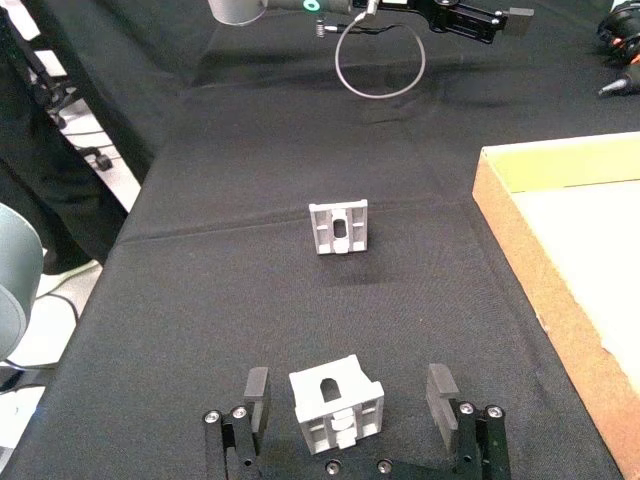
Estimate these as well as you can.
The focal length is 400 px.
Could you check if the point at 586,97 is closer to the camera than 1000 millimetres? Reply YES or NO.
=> YES
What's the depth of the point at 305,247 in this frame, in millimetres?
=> About 273 millimetres
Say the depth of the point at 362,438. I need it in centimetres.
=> About 18.2 centimetres
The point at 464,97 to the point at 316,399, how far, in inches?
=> About 14.4 inches
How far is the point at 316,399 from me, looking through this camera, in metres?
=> About 0.162 metres
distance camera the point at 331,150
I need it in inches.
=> About 14.1 inches
